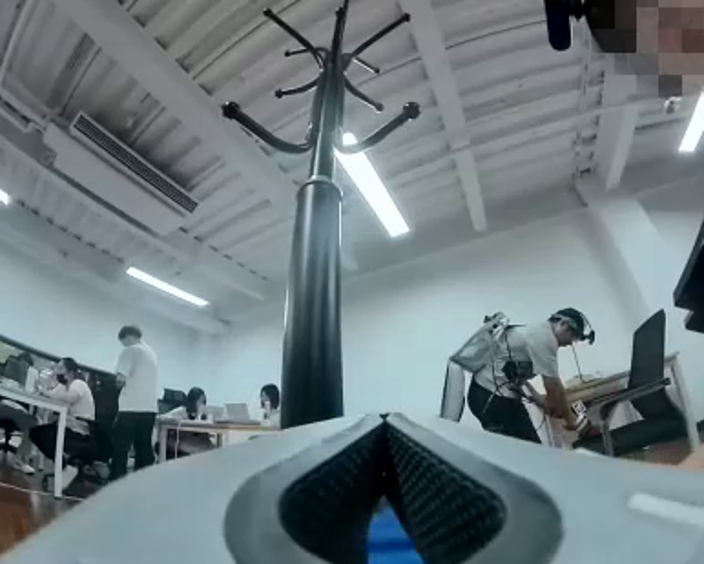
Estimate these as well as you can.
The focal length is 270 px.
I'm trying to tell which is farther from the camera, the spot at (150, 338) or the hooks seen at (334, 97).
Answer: spot at (150, 338)
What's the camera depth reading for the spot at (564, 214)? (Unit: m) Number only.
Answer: 2.71
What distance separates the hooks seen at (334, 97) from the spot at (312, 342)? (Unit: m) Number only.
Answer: 0.41
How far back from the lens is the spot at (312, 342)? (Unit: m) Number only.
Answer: 0.23
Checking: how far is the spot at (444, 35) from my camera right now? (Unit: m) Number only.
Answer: 1.57
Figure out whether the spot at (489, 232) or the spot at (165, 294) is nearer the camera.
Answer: spot at (489, 232)
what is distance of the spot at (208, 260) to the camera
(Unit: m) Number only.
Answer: 3.72
